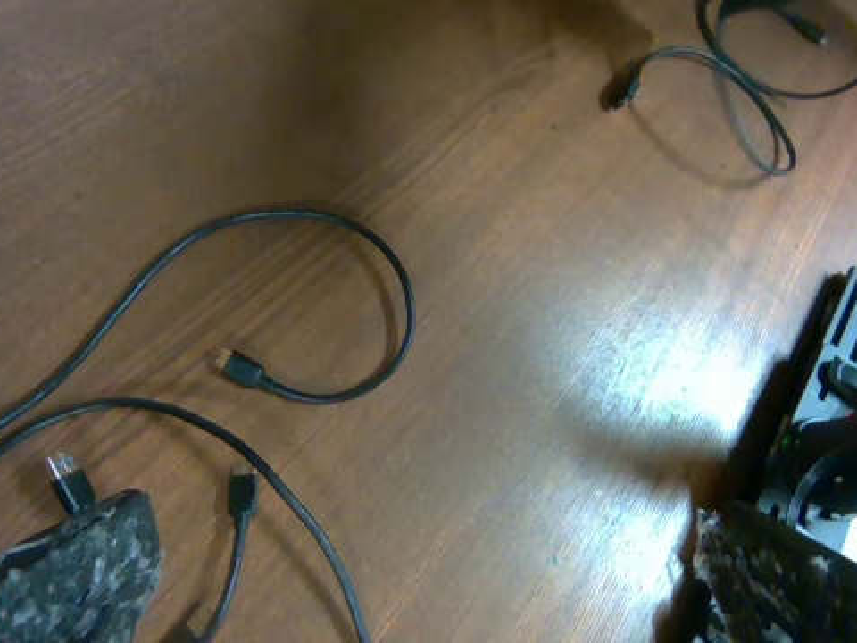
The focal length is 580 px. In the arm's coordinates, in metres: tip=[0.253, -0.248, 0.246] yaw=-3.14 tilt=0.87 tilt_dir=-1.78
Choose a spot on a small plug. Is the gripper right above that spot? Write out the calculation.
Small plug: pixel (74, 488)
Where the gripper would land: (328, 548)
Offset right in the picture ≈ -0.131 m
Offset up in the picture ≈ 0.025 m
Picture right, in the arm's axes = (cos(yaw), sin(yaw)) = (cos(-3.14), sin(-3.14)) = (-1.000, -0.002)
Picture up, in the arm's axes = (-sin(yaw), cos(yaw)) = (0.002, -1.000)
Move = offset right · picture right + offset up · picture up = -0.131 · (-1.000, -0.002) + 0.025 · (0.002, -1.000) = (0.131, -0.025) m
New position = tip + move = (0.253, -0.248) + (0.131, -0.025) = (0.384, -0.273) m
Distance to move = √(0.131² + (-0.025)²) = 0.133 m
Lined up (within 0.02 m)? 0.133 ≥ 0.02, so no
